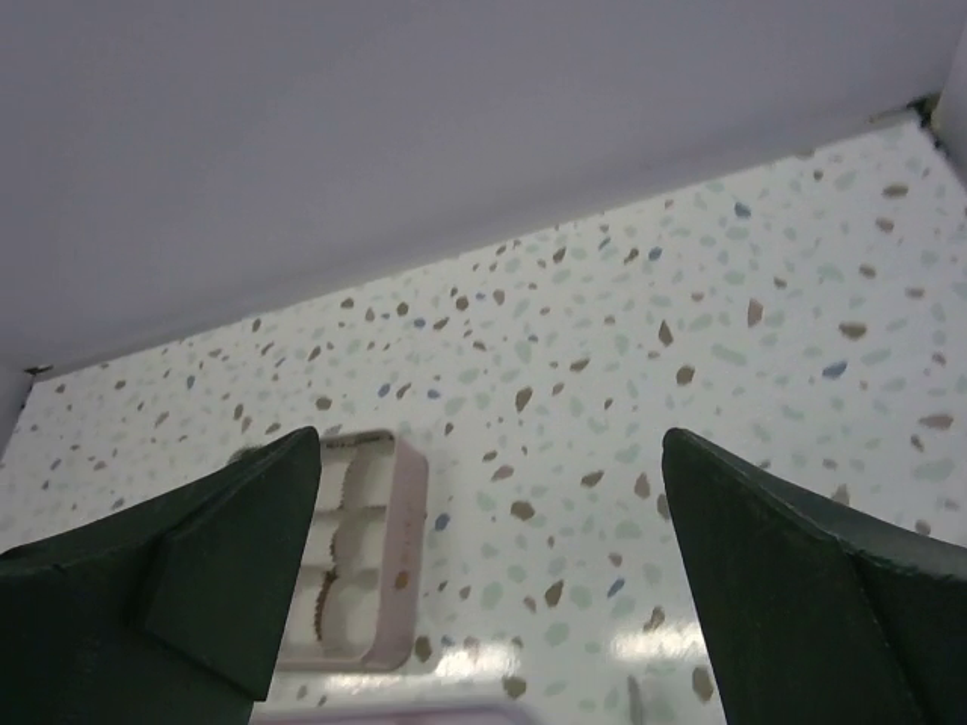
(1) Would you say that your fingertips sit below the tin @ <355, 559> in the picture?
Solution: No.
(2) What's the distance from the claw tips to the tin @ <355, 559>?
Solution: About 14.7 in straight-line.
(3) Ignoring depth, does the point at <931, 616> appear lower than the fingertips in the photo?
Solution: Yes.
